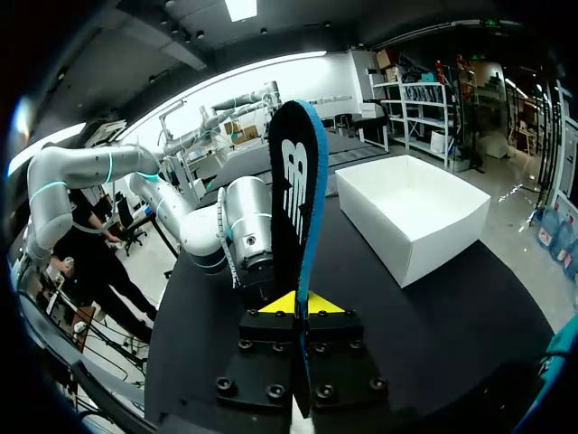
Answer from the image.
**Between the spot at pixel (376, 231) and the spot at pixel (339, 179), which is nearer the lens?**
The spot at pixel (376, 231).

**How far does the spot at pixel (347, 89) sit from the spot at pixel (339, 179) (metres)?**
4.50 meters.

**What's the distance to the spot at pixel (360, 176) from the camera position (metres)?**
0.59 meters.

**How far away from the viewer does the spot at pixel (205, 172) sit (metres)?**
3.91 meters.

**i need the depth for the spot at pixel (347, 89)
(Unit: metres)**
3.70 meters.

**Please give distance of the spot at pixel (205, 172) from the spot at pixel (189, 140). (Unit: metres)**
2.93 meters.

**What's the range from the camera to the spot at pixel (189, 140) (metres)?**
1.32 meters.

